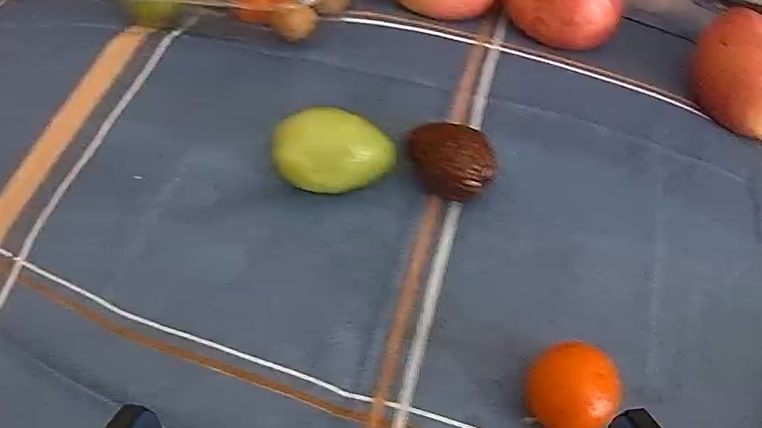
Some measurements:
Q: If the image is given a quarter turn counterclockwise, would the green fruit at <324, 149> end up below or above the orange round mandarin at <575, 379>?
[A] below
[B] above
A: A
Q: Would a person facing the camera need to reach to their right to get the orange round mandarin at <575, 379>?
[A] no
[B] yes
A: A
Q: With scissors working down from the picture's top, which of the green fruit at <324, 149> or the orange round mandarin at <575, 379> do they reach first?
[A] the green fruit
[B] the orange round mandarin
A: A
